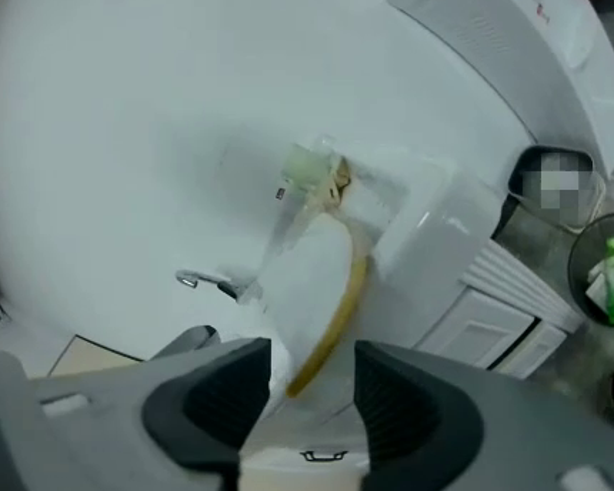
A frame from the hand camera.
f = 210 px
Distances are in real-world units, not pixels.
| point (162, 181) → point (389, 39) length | 70.8 cm |
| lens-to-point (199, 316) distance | 80.1 cm |
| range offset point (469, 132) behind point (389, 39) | 10.1 cm |
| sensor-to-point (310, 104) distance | 45.6 cm |
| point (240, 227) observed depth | 61.0 cm |
